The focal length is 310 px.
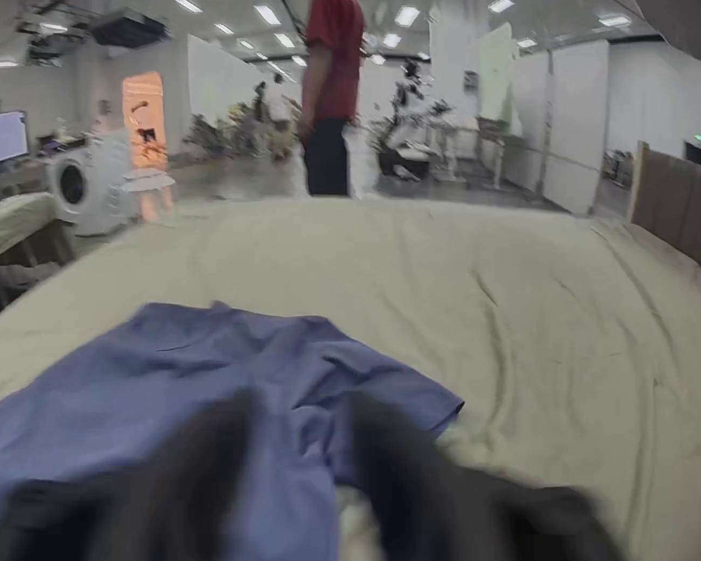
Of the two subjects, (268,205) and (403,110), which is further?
(403,110)

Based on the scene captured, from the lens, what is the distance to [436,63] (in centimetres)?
489.0

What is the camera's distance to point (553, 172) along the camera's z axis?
2.86m

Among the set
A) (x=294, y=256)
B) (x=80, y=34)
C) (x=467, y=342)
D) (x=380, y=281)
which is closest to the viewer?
(x=467, y=342)

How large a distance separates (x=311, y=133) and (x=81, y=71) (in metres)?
7.54

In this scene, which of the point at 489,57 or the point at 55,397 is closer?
the point at 55,397

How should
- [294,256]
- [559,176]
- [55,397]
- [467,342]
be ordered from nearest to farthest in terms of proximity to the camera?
[55,397]
[467,342]
[294,256]
[559,176]

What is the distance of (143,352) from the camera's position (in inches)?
11.39

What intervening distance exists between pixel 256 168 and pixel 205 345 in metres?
4.99

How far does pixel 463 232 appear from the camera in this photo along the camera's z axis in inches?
29.50

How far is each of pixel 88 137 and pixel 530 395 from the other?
2654mm

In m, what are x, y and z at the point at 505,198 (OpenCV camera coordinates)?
(1.821, -0.911, 3.206)

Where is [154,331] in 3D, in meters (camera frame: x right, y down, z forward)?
(-0.244, 0.069, 0.328)

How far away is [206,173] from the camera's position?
4.51 meters

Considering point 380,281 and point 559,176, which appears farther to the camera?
point 559,176

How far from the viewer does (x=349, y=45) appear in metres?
1.04

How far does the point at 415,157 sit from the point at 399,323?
3.73 m

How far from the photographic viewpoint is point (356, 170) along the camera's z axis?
4473mm

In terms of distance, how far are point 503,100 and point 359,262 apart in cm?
389.7

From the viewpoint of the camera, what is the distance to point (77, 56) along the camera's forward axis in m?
3.59

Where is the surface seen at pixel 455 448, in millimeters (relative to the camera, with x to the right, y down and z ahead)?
(99, 150, 241)

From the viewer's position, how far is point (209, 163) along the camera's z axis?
544.9cm

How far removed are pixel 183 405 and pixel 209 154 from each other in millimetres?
6659
